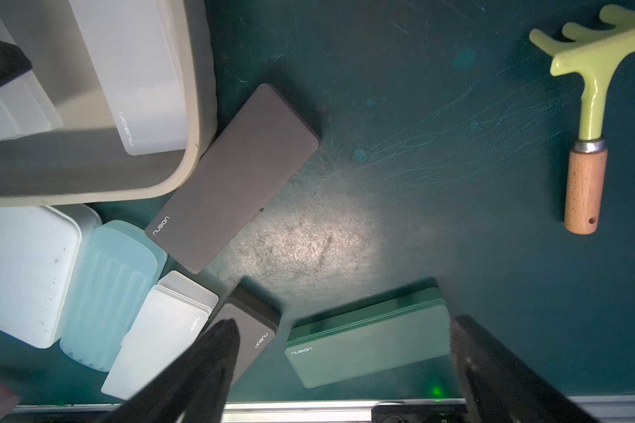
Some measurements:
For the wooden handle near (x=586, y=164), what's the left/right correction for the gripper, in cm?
Probably 21.3 cm to the right.

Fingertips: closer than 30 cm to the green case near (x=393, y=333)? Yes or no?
yes

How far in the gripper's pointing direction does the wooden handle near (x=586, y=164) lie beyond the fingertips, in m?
Still 0.138 m.

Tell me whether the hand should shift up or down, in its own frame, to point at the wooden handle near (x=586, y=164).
The gripper should go up.

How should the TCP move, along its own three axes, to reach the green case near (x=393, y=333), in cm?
Move 6.1 cm to the right, 16.0 cm down and 12.2 cm forward.

